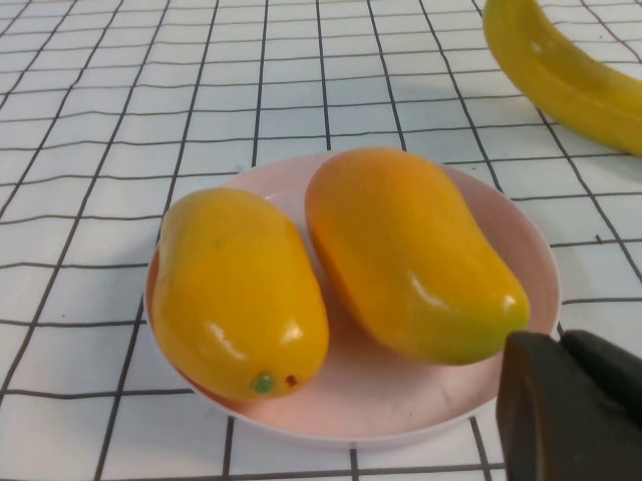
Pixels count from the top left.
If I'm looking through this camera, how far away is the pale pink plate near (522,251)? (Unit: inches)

about 11.0 inches

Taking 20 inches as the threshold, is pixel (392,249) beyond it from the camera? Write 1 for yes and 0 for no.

0

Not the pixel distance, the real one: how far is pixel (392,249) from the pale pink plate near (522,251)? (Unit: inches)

about 3.5 inches

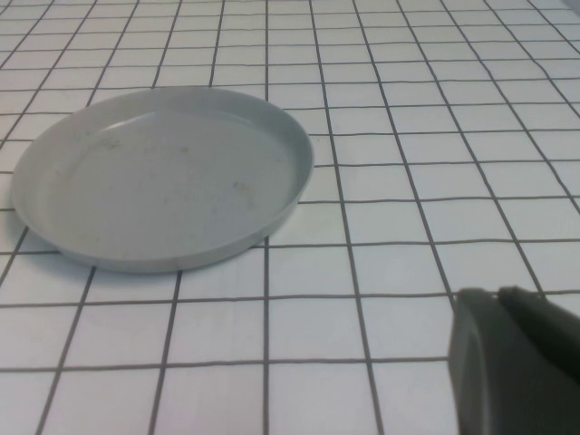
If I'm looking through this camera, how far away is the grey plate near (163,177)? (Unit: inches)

about 14.9 inches

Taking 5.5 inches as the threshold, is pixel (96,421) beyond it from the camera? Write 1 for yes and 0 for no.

1

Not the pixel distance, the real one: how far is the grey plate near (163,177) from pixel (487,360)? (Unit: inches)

about 12.6 inches

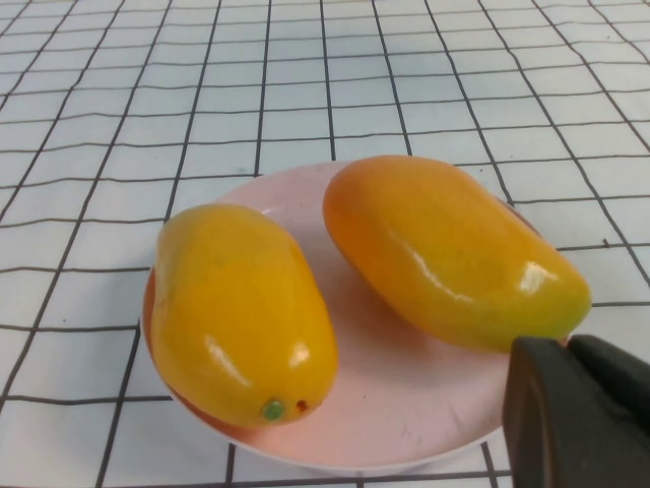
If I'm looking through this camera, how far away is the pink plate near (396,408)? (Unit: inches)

about 9.7 inches

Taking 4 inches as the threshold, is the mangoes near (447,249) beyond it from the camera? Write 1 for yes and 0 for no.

1

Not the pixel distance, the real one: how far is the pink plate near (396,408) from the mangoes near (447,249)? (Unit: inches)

about 2.7 inches

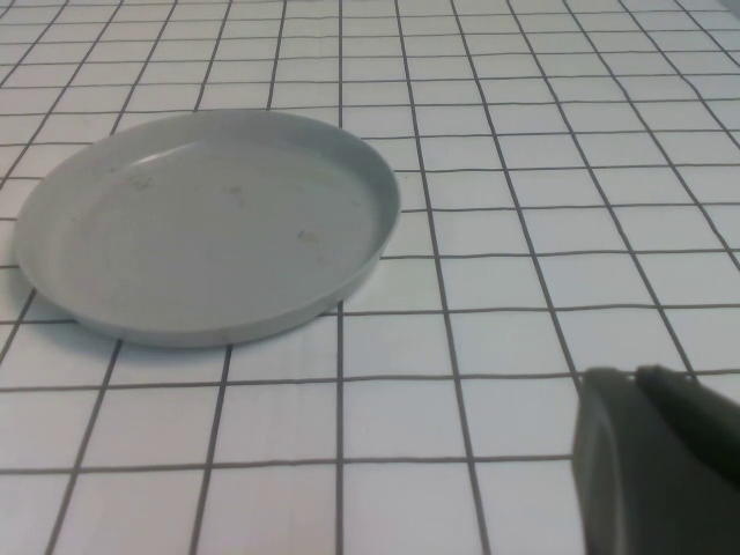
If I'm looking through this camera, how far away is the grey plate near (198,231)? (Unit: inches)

about 14.8 inches

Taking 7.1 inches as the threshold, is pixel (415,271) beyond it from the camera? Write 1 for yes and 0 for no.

1

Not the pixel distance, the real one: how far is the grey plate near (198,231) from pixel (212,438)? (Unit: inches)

about 5.3 inches

